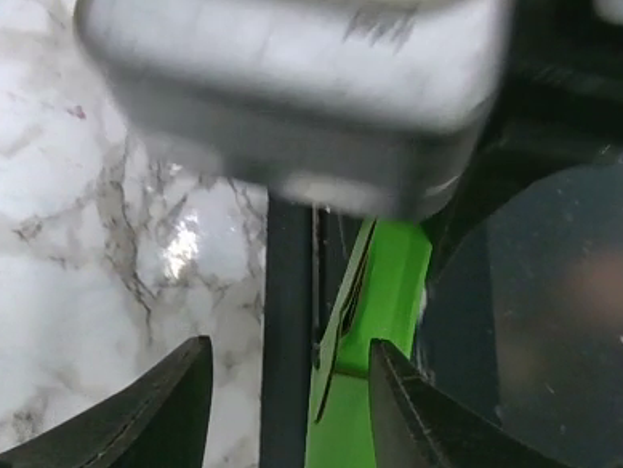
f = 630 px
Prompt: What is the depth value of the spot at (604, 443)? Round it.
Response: 17 in

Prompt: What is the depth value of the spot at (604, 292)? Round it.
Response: 18 in

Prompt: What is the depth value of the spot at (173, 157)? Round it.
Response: 3 in

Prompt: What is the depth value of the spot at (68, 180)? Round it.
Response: 13 in

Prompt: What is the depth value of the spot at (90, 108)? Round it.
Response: 13 in

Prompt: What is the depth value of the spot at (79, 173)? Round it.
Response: 13 in

